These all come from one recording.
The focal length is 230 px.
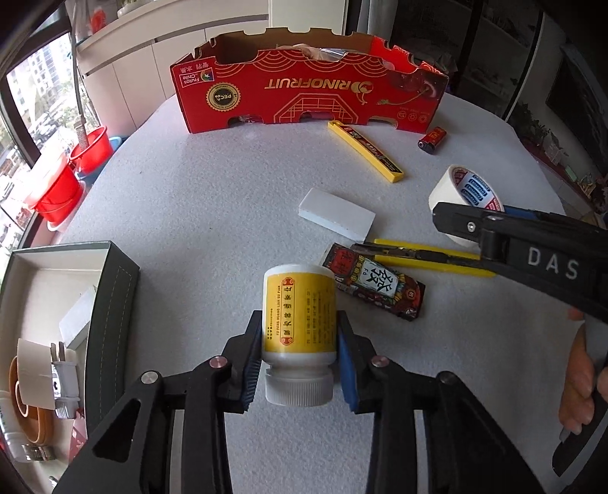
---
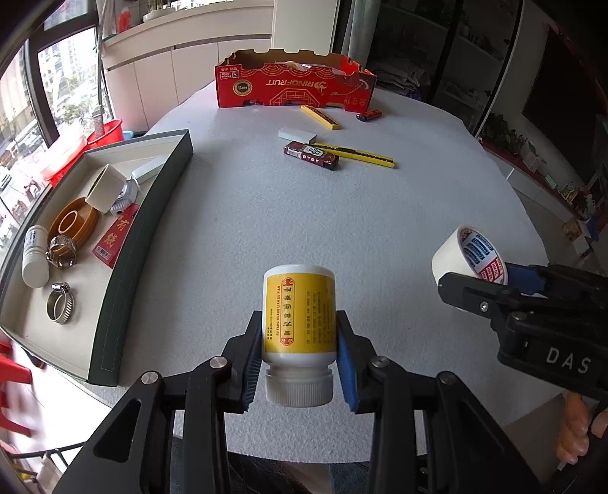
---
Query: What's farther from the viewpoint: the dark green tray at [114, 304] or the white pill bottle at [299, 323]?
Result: dark green tray
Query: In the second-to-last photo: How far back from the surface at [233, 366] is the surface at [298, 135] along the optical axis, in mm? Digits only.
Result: 135
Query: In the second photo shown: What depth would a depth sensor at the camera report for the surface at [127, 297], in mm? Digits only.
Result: 147
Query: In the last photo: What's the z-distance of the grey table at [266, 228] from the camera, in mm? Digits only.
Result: 208
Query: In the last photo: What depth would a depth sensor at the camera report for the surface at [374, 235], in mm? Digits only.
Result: 216
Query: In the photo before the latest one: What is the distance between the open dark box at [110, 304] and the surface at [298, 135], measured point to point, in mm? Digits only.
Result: 217
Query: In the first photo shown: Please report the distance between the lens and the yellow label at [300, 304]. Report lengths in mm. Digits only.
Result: 95
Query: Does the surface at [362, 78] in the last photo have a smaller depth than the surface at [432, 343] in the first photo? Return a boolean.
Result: False
